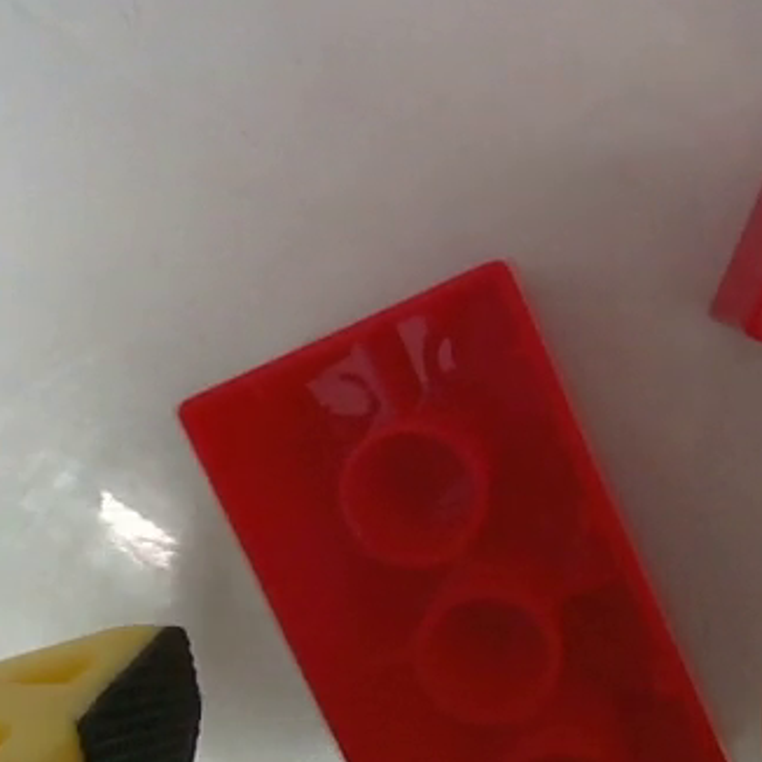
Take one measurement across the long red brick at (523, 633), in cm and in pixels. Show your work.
Actual size ~ 3.2 cm
Opposite edges: (324, 721), (645, 580)
Apparent size = sqrt((645 - 324)**2 + (721 - 580)**2) = 351 px
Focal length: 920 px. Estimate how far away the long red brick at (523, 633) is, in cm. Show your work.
Distance from the camera = focal length * actual size / apparent size = 920 * 3.2 / 351 = 8.4 cm
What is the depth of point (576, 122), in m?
0.097
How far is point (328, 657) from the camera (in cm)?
8.3
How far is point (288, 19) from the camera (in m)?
0.099
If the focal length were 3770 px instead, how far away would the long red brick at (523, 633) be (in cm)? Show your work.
Distance from the camera = focal length * actual size / apparent size = 3770 * 3.2 / 351 = 34.4 cm
